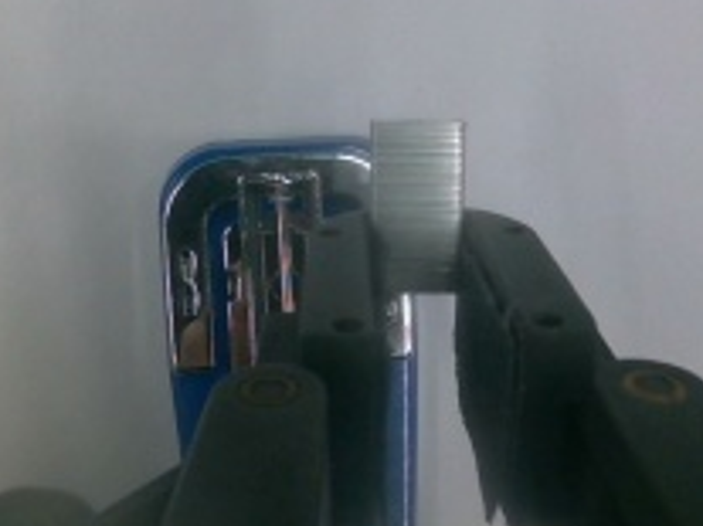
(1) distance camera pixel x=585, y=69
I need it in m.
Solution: That's 0.178 m.
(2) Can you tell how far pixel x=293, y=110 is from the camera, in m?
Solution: Roughly 0.175 m.
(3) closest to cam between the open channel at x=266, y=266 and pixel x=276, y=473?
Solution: Pixel x=276, y=473 is the nearer one.
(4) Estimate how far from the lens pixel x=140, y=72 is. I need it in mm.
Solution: 172 mm from the camera.
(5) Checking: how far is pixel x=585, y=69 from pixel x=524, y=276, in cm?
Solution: About 10.8 cm apart.
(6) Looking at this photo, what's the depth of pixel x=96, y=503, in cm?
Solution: It's 18.1 cm away.
